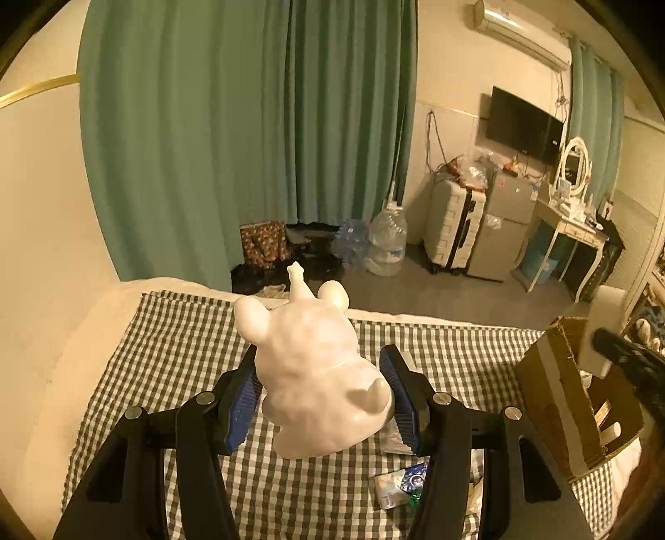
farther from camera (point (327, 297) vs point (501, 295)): point (501, 295)
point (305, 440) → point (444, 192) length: 1.73 m
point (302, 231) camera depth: 2.14 m
